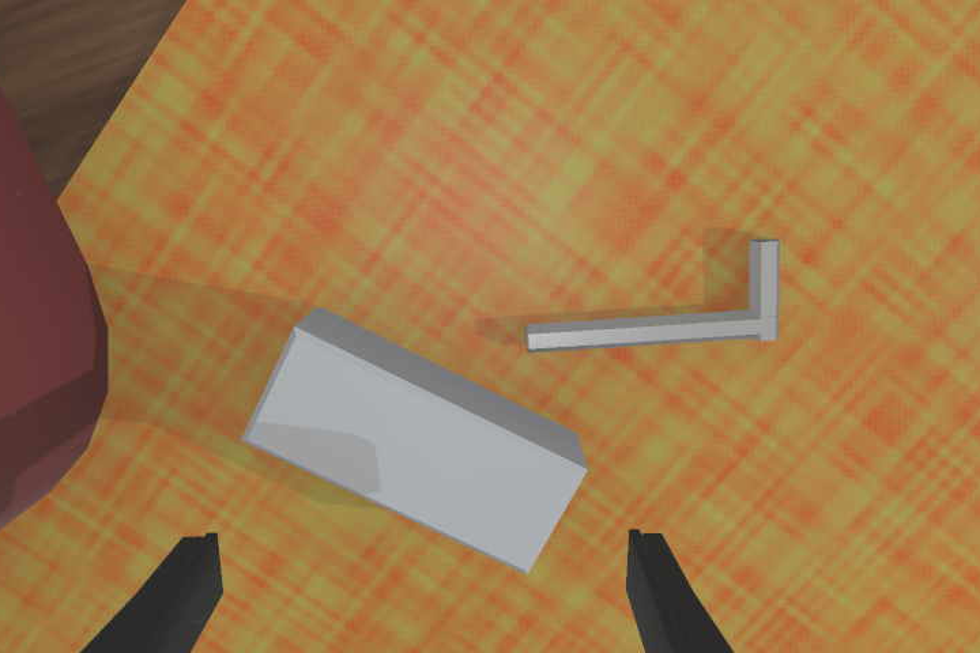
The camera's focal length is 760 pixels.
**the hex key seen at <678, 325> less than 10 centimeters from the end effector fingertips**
yep

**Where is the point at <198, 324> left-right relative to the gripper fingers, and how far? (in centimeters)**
5.3 centimeters to the left

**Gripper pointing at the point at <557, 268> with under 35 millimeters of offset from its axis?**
nope

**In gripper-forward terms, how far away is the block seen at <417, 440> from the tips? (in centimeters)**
2.4 centimeters

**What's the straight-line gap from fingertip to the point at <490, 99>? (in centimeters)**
9.3 centimeters

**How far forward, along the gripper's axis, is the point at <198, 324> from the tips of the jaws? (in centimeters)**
4.9 centimeters

